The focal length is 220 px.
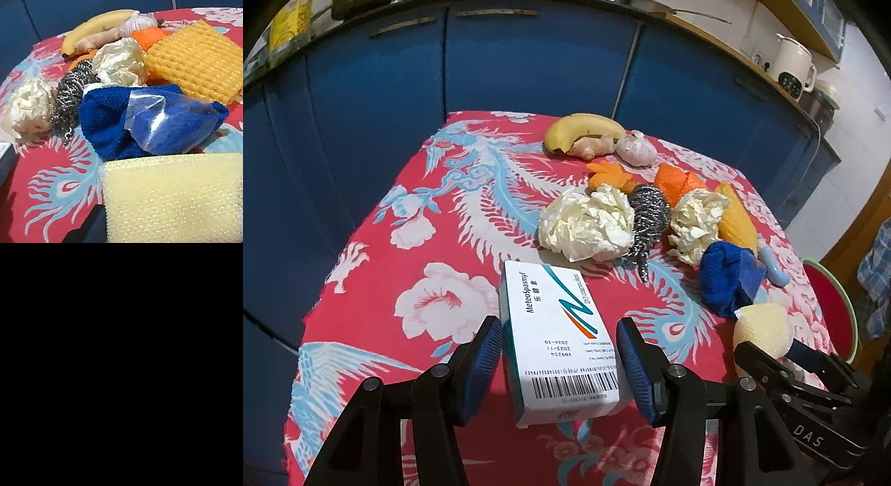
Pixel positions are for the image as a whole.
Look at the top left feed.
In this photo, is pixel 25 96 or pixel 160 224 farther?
pixel 25 96

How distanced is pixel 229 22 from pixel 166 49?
7.69 inches

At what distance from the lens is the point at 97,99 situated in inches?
5.76

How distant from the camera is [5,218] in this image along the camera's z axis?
16.2cm

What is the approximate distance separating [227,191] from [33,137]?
0.193m

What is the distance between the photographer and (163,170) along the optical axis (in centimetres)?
11.2

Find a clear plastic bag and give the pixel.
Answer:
(158, 120)

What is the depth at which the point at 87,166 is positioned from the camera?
0.170 m

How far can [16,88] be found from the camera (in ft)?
1.100

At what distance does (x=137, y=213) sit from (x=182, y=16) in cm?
34.2

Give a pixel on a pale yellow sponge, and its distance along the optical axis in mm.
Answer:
[175, 199], 103 mm

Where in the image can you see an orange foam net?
(200,62)

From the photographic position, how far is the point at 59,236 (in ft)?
0.443

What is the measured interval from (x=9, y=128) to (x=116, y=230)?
0.159 metres

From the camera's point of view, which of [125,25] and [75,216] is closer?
[75,216]

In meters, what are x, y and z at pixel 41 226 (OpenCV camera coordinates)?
(-0.063, 0.073, 0.146)

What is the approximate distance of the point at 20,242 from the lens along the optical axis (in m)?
0.141

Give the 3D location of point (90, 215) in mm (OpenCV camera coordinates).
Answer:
(-17, 46, 104)

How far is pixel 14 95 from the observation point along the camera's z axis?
0.213 meters
